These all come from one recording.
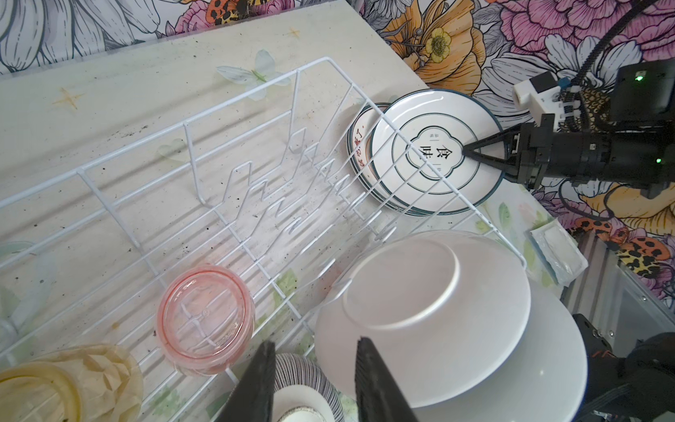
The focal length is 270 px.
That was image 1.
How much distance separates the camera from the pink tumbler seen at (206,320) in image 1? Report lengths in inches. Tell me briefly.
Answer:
About 7.2 in from the camera.
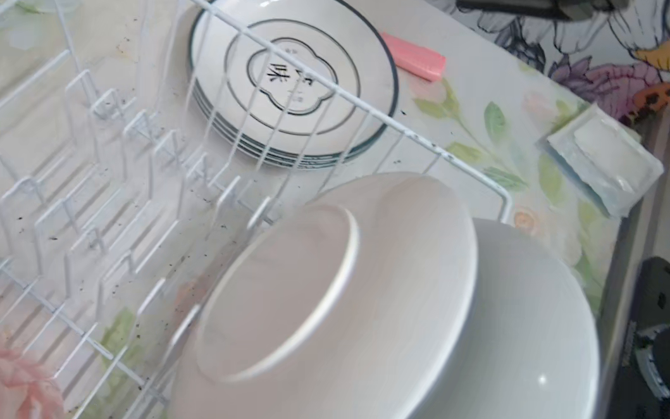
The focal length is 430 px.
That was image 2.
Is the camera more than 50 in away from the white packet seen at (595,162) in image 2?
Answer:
no
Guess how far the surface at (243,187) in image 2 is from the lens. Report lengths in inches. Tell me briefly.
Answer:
About 14.3 in.
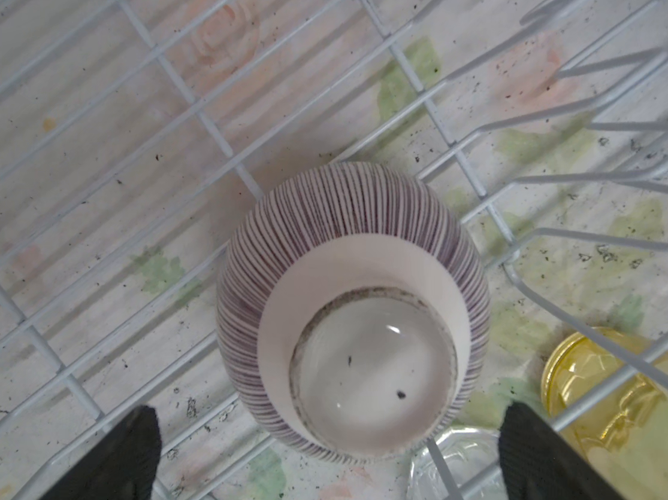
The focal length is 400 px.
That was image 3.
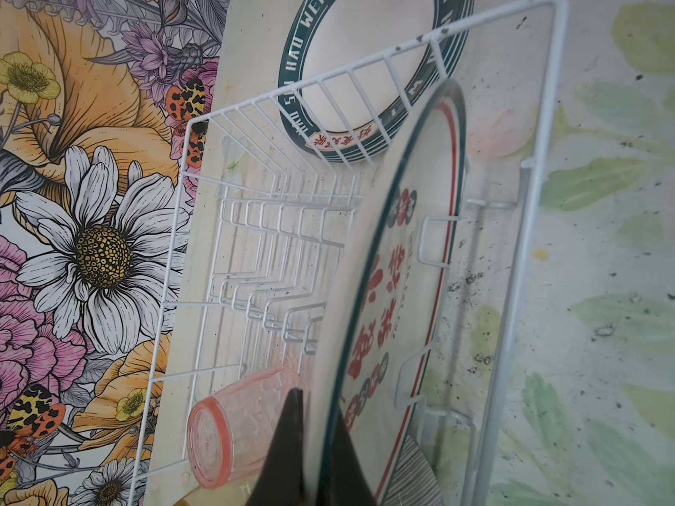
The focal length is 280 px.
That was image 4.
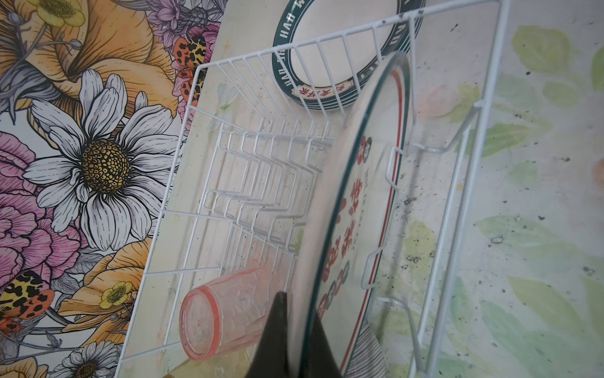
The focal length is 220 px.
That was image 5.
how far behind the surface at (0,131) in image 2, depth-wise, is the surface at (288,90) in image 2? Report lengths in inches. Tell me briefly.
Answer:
4.1 in farther.
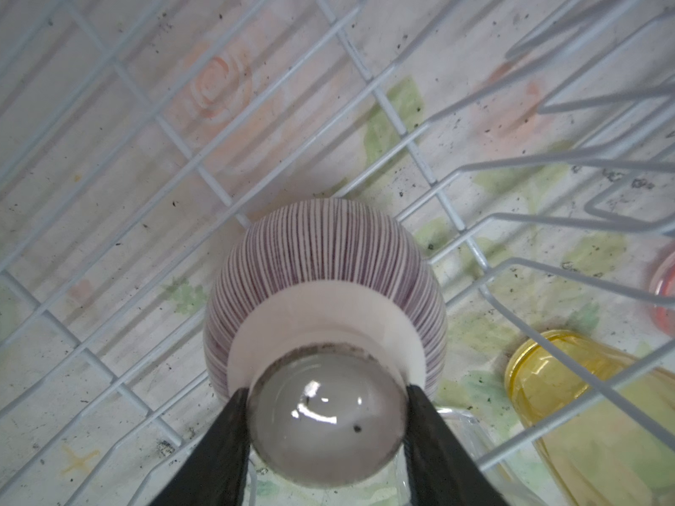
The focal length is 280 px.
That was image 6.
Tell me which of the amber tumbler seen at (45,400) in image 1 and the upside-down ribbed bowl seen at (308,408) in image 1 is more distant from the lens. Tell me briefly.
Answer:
The upside-down ribbed bowl, I'd say.
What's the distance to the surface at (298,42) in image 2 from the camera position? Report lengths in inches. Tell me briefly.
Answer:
Looks like 17.0 in.
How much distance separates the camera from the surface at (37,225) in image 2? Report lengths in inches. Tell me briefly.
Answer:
Somewhere near 11.0 in.
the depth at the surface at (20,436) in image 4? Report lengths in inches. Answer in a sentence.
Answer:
The camera is 16.3 in from the surface at (20,436) in image 4.
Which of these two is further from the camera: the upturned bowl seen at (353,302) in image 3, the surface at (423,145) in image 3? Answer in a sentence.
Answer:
I think the surface at (423,145) in image 3.
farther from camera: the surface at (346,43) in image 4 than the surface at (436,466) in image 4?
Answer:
yes
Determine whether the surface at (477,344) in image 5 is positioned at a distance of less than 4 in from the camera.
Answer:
no
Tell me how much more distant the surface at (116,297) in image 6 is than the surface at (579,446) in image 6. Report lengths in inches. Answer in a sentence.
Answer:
The gap is 1.2 in.
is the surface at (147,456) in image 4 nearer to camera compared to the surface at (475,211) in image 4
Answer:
no
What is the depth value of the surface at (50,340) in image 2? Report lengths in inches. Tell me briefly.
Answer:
About 10.1 in.
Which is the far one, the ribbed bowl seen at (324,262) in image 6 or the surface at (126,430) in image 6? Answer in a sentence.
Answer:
The surface at (126,430) in image 6 is deeper.
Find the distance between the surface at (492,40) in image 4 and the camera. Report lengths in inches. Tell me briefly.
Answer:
Roughly 9.1 in from the viewpoint.
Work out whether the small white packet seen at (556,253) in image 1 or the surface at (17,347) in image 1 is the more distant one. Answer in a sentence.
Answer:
The small white packet seen at (556,253) in image 1 is the farther one.
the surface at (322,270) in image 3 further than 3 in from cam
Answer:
yes
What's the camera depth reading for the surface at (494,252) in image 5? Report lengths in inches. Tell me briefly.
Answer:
7.7 in from the camera.
